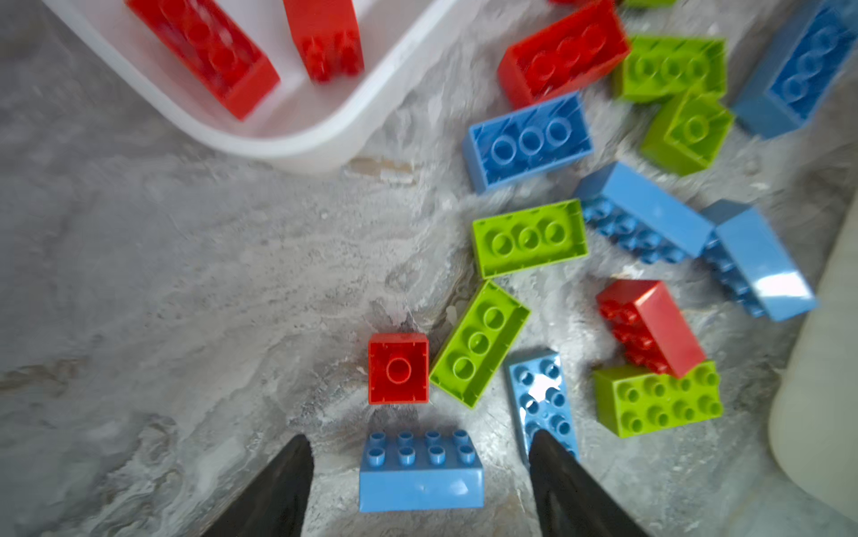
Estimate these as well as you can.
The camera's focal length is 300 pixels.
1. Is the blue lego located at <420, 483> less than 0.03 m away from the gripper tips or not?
no
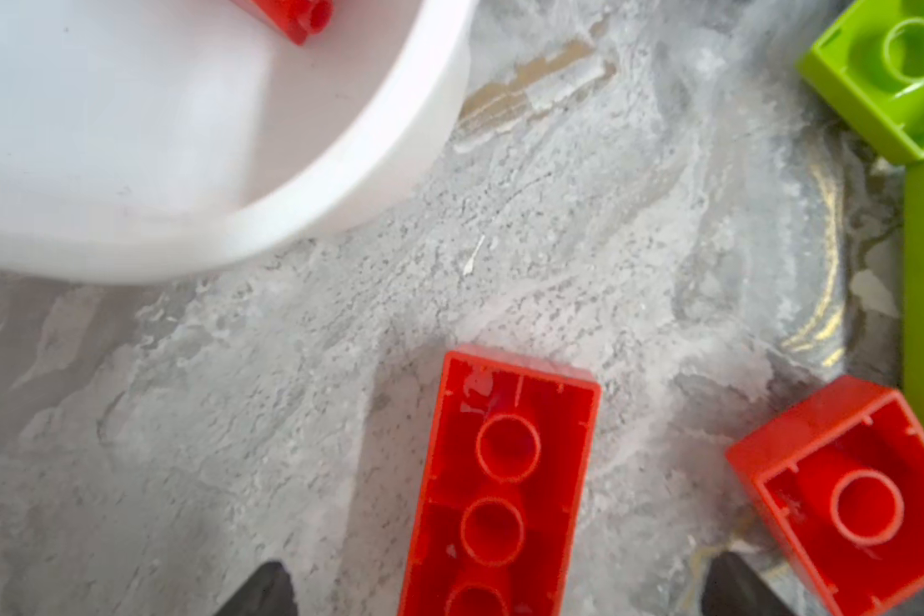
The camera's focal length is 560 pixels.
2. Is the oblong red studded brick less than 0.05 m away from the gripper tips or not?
yes
